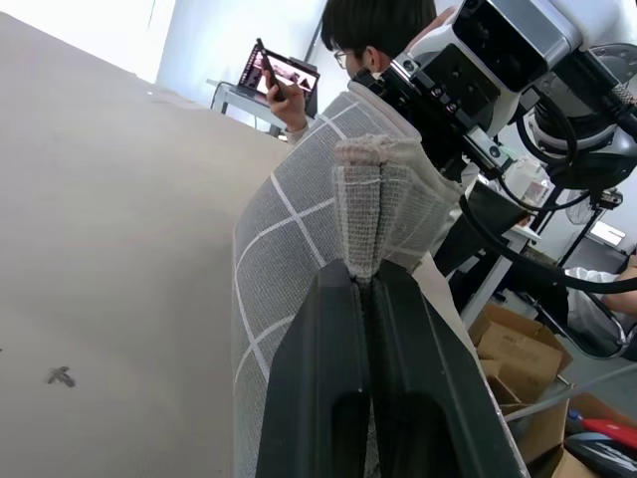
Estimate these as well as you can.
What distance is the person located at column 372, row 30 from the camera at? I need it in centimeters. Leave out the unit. 85.7
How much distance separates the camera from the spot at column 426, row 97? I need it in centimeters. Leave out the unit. 18.4
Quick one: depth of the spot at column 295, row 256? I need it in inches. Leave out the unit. 5.2
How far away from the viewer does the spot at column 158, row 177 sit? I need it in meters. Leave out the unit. 0.289
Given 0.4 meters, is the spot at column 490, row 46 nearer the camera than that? Yes
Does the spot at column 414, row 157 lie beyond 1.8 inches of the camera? Yes
